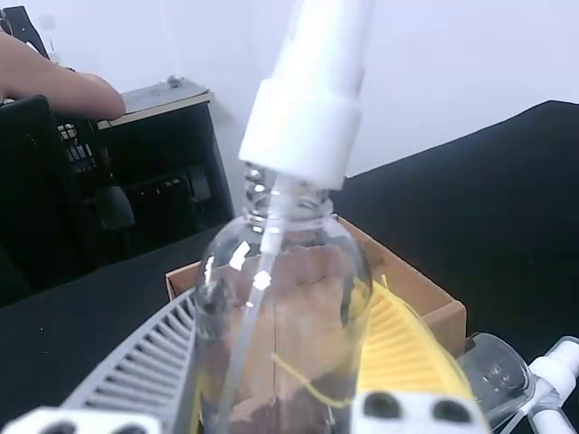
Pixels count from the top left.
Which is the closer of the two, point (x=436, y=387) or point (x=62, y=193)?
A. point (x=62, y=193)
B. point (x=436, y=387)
B
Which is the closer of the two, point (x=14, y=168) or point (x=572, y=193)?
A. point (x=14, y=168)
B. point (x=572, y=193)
B
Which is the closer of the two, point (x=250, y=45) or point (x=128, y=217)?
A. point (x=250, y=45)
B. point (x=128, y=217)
B
